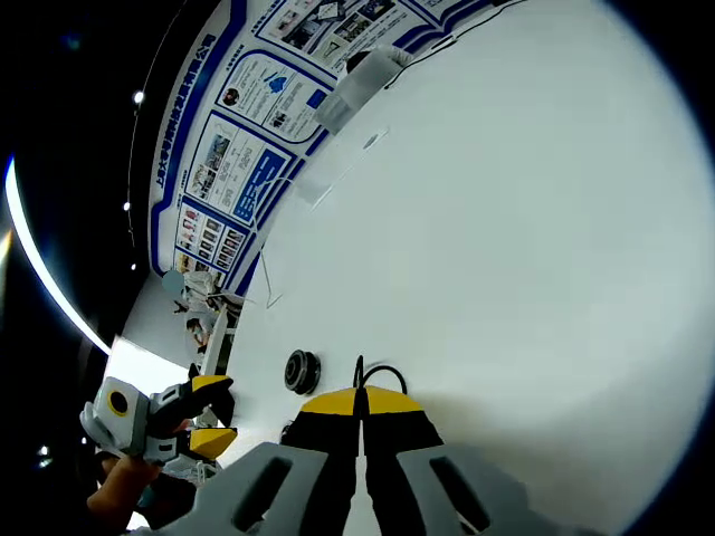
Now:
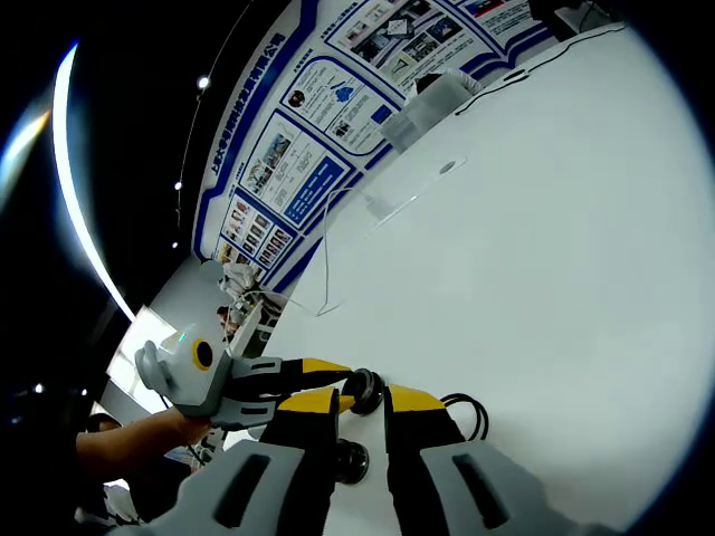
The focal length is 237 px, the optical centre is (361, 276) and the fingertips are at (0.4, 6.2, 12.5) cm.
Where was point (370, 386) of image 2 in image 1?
[304, 366]
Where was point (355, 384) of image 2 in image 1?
[292, 368]
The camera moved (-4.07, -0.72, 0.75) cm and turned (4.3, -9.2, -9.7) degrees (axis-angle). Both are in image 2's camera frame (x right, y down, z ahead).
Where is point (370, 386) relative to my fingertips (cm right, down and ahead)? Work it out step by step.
In image 1: (304, 366)
Lens distortion: too large to triangulate
Estimated depth ~ 19.0 cm
Right of the camera ~ 0.7 cm
Down from the camera ~ 9.5 cm
From the fingertips = (right, down, depth) - fingertips = (0.7, 9.5, 19.0) - (0.4, 6.2, 12.5) = (0.3, 3.3, 6.5) cm
Between the fingers? no
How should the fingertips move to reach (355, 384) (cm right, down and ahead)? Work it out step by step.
In image 1: (292, 368)
Lens distortion: too large to triangulate
Estimated depth ~ 20.0 cm
Right of the camera ~ -0.6 cm
Down from the camera ~ 9.9 cm
From the fingertips = (right, down, depth) - fingertips = (-0.6, 9.9, 20.0) - (0.4, 6.2, 12.5) = (-1.0, 3.7, 7.5) cm
Between the fingers? no
